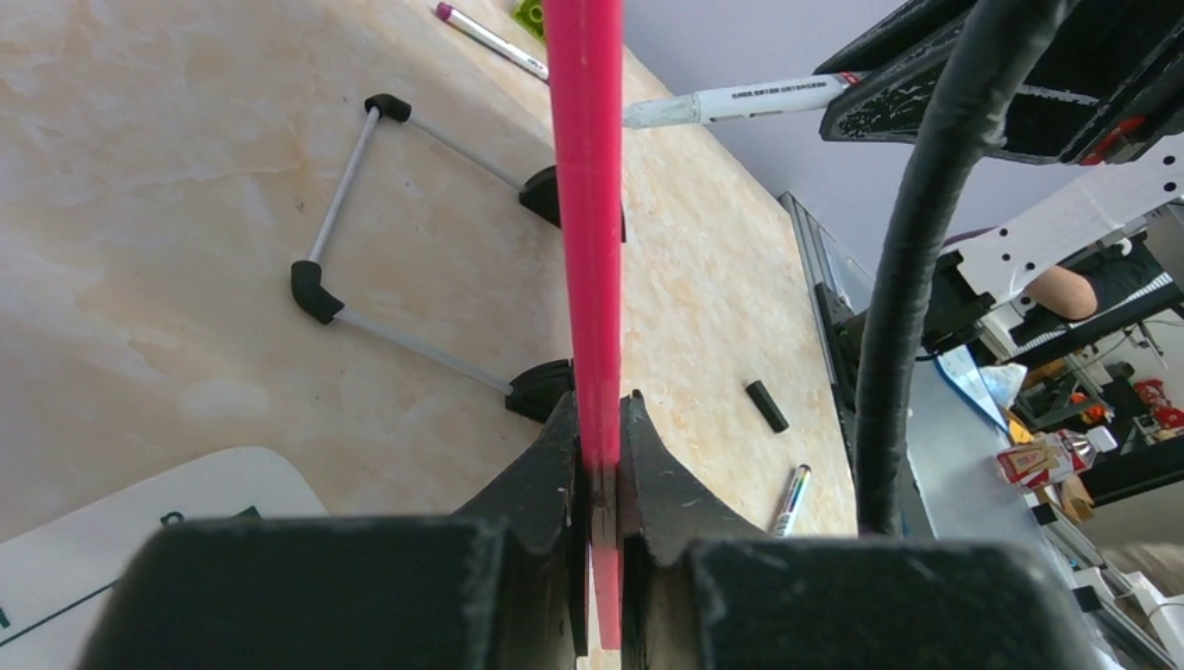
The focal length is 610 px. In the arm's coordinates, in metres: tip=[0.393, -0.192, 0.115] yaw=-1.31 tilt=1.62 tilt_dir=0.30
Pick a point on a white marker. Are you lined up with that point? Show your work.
White marker: at (803, 94)
Spot straight below the gripper: (418, 552)
Offset right in the picture ≈ 0.031 m
Offset up in the picture ≈ 0.104 m
Picture right, in the arm's axes = (cos(yaw), sin(yaw)) = (cos(-1.31), sin(-1.31)) = (0.258, -0.966)
Picture up, in the arm's axes = (-sin(yaw), cos(yaw)) = (0.966, 0.258)
Move = offset right × picture right + offset up × picture up = 0.031 × (0.258, -0.966) + 0.104 × (0.966, 0.258) = (0.108, -0.003) m
Target = tip + move = (0.393, -0.192) + (0.108, -0.003) = (0.501, -0.195) m
Length of the move = √(0.108² + (-0.003)²) = 0.108 m
Lined up (within 0.02 m)? 0.108 ≥ 0.02, so no
